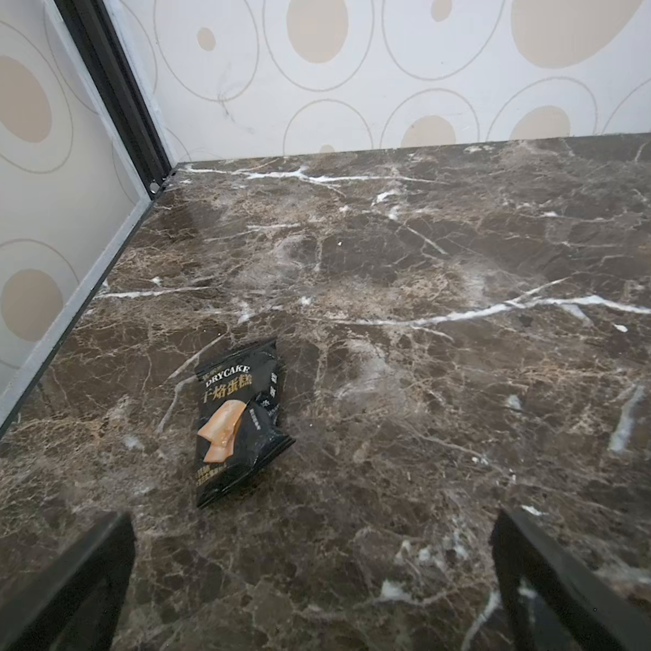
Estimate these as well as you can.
[request] Along the gripper's forward direction, how far do the fingertips have left to the small black wrapper? Answer in a sentence.
[reply] It's 6.8 centimeters.
[request] Is the small black wrapper further left than the gripper is?
[reply] Yes.
